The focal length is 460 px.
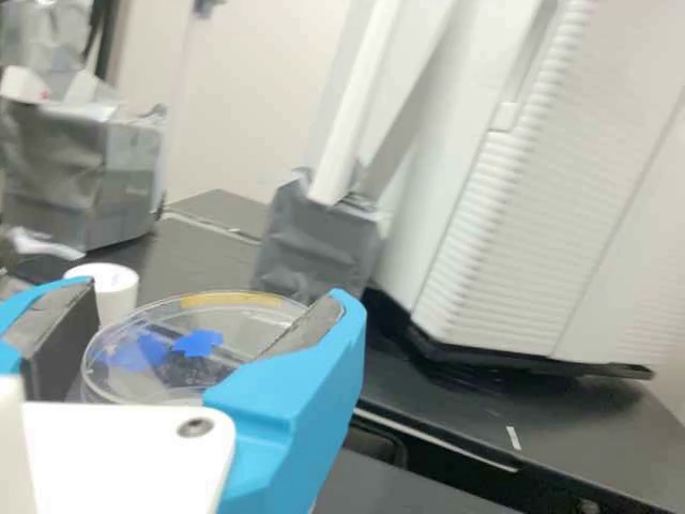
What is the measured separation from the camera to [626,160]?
0.358m

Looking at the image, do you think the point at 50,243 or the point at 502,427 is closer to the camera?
the point at 502,427

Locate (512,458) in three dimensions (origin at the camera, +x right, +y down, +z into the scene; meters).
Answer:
(0.113, 0.139, 0.323)

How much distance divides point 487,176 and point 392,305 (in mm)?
167

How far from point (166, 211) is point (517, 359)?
463mm

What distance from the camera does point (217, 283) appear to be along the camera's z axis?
0.445 metres

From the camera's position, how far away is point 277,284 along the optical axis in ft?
1.276

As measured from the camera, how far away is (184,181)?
3.578 feet

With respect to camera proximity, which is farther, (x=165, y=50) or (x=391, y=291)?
(x=165, y=50)

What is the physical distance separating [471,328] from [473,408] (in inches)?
2.45

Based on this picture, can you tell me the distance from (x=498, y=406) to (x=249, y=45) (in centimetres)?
91.5

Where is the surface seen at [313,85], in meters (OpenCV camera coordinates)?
(-0.072, -0.368, 1.003)

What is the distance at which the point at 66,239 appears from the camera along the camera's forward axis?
405 mm

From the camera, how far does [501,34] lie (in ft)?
1.131

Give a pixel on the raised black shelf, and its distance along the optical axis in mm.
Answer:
(483, 397), 386 mm

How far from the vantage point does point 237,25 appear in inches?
39.66

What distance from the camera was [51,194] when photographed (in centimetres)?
39.6

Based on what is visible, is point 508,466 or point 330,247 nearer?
point 508,466
